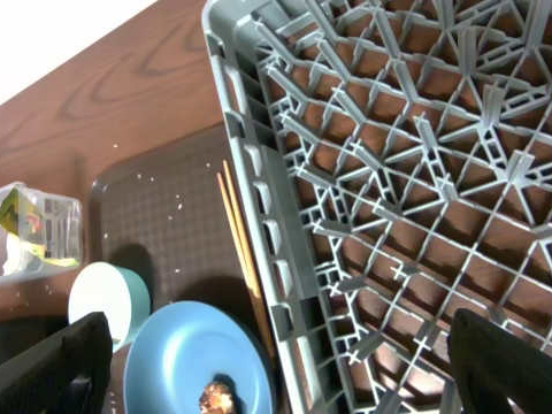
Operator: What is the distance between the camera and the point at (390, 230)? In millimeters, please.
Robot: 363 mm.
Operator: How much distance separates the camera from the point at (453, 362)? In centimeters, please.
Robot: 8.9 cm.
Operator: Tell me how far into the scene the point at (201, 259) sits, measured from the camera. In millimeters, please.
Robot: 475 mm.
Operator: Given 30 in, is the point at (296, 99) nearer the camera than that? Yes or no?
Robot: Yes.
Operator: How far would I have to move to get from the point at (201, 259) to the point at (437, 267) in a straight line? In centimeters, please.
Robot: 27.7 cm.
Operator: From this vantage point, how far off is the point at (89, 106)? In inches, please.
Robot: 24.8 in.
